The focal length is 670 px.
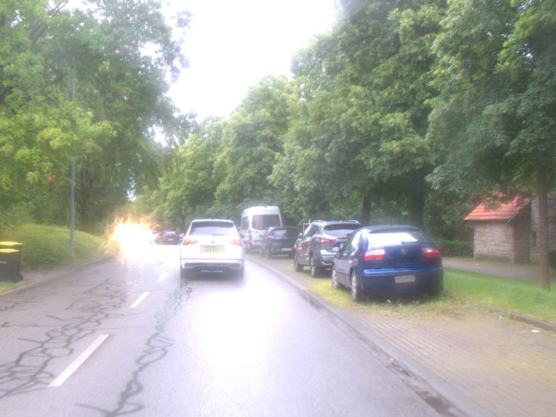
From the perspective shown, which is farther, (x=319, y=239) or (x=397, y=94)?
(x=397, y=94)

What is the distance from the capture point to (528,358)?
7.45 m

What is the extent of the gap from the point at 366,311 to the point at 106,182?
34.3m

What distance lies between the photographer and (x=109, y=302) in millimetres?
12736

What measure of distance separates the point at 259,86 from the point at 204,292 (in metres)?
48.3

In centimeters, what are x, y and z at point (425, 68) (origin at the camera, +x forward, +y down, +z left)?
(2618, -515, -564)

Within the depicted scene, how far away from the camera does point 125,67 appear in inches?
849

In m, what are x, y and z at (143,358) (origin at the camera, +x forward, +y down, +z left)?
(7.34, 1.60, 1.50)

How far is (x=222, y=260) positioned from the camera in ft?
58.2

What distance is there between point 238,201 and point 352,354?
5449 cm

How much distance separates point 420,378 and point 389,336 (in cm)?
246

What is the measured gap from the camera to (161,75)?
21374 millimetres

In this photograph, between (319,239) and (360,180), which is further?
(360,180)

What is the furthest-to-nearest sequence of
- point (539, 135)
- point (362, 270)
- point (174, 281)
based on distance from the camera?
point (174, 281)
point (539, 135)
point (362, 270)

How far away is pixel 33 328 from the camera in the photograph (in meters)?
9.87

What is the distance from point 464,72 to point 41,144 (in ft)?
42.9

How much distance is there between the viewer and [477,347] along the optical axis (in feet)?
26.8

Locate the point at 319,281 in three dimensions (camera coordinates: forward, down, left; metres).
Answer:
(17.75, 1.84, -1.09)

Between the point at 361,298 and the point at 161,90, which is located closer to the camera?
the point at 361,298

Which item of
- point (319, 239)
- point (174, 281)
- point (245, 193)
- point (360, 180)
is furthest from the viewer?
point (245, 193)

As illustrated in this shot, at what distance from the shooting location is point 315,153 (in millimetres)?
28837

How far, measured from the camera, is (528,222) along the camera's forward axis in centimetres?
3952

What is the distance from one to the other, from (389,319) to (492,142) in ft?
26.7
